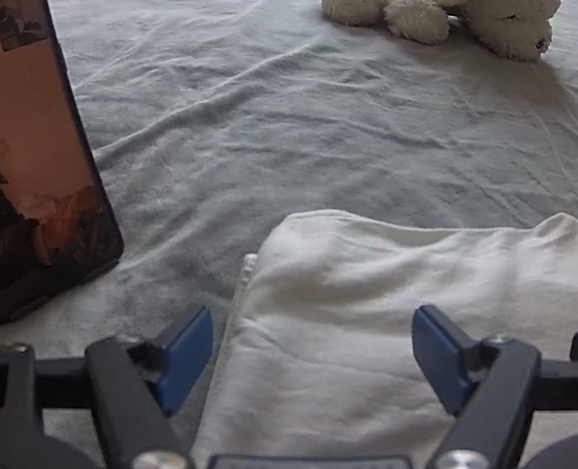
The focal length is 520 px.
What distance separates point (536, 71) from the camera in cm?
48.4

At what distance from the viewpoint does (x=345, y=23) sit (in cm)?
54.0

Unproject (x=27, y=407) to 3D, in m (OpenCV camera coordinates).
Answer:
(-0.042, 0.029, 0.073)

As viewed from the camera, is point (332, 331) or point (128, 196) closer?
point (332, 331)

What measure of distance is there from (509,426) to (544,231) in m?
0.198

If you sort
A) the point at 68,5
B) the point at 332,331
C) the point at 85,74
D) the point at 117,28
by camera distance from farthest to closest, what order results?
the point at 68,5, the point at 117,28, the point at 85,74, the point at 332,331

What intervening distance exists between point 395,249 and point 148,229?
0.381 ft

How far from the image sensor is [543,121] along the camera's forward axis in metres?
0.382

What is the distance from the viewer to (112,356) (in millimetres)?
94

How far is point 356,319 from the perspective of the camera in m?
0.184

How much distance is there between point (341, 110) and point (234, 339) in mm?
233

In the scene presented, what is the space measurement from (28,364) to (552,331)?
178 millimetres

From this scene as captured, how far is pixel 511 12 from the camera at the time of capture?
0.488 m

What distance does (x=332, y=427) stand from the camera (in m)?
0.149

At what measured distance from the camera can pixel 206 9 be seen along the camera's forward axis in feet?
1.764

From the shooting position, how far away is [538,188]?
299mm

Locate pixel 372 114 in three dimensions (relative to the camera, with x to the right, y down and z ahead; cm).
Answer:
(5.9, -8.5, 35.8)

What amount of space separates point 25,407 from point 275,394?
3.54 inches

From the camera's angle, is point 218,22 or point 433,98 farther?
point 218,22

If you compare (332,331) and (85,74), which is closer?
(332,331)

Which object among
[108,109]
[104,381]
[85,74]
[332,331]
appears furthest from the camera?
[85,74]

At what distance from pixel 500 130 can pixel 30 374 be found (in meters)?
0.360

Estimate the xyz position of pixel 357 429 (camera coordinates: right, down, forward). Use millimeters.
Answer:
(20, 60, 150)
